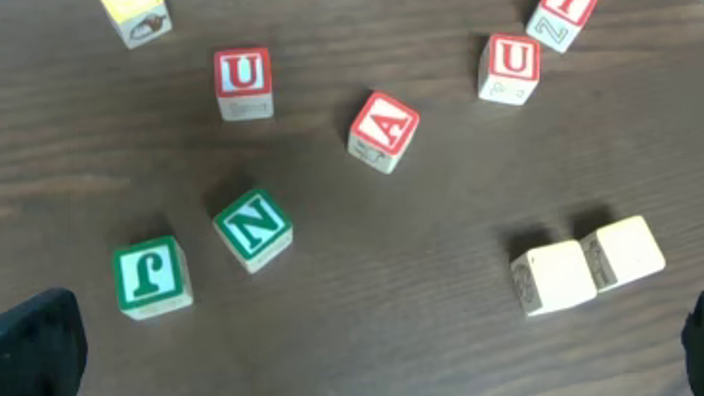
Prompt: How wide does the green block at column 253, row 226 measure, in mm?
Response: It's about 31 millimetres across.

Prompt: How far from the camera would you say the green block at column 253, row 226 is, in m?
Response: 0.311 metres, roughly.

